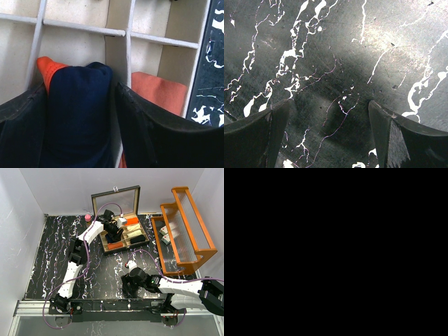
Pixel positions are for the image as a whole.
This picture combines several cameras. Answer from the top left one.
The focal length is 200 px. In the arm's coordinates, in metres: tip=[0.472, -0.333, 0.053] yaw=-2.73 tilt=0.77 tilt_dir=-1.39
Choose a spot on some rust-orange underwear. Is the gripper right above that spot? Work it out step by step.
Rust-orange underwear: pixel (159, 92)
Spot straight below the gripper: (81, 83)
Offset right in the image ≈ 0.054 m
Offset up in the image ≈ -0.005 m
Image right, in the arm's axes = (cos(yaw), sin(yaw)) = (cos(-2.73), sin(-2.73)) = (-0.916, -0.400)
Image up, in the arm's axes = (-sin(yaw), cos(yaw)) = (0.400, -0.916)
Move = offset right × image right + offset up × image up = 0.054 × (-0.916, -0.400) + (-0.005) × (0.400, -0.916) = (-0.051, -0.017) m
Goal = tip + move = (0.472, -0.333) + (-0.051, -0.017) = (0.421, -0.350) m
Distance to move = √((-0.051)² + (-0.017)²) = 0.054 m
Lined up (within 0.02 m)? 0.054 ≥ 0.02, so no
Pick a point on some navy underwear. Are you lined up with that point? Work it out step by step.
Navy underwear: pixel (79, 120)
Spot straight below the gripper: (81, 83)
Offset right in the image ≈ -0.006 m
Offset up in the image ≈ -0.017 m
Image right, in the arm's axes = (cos(yaw), sin(yaw)) = (cos(-2.73), sin(-2.73)) = (-0.916, -0.400)
Image up, in the arm's axes = (-sin(yaw), cos(yaw)) = (0.400, -0.916)
Move = offset right × image right + offset up × image up = -0.006 × (-0.916, -0.400) + (-0.017) × (0.400, -0.916) = (-0.001, 0.018) m
Goal = tip + move = (0.472, -0.333) + (-0.001, 0.018) = (0.471, -0.315) m
Distance to move = √((-0.001)² + 0.018²) = 0.018 m
Lined up (within 0.02 m)? 0.018 < 0.02, so yes
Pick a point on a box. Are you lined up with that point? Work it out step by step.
Box: pixel (86, 29)
Spot straight below the gripper: (81, 83)
Offset right in the image ≈ 0.001 m
Offset up in the image ≈ 0.040 m
Image right, in the arm's axes = (cos(yaw), sin(yaw)) = (cos(-2.73), sin(-2.73)) = (-0.916, -0.400)
Image up, in the arm's axes = (-sin(yaw), cos(yaw)) = (0.400, -0.916)
Move = offset right × image right + offset up × image up = 0.001 × (-0.916, -0.400) + 0.040 × (0.400, -0.916) = (0.015, -0.037) m
Goal = tip + move = (0.472, -0.333) + (0.015, -0.037) = (0.487, -0.370) m
Distance to move = √(0.015² + (-0.037)²) = 0.040 m
Lined up (within 0.02 m)? 0.040 ≥ 0.02, so no
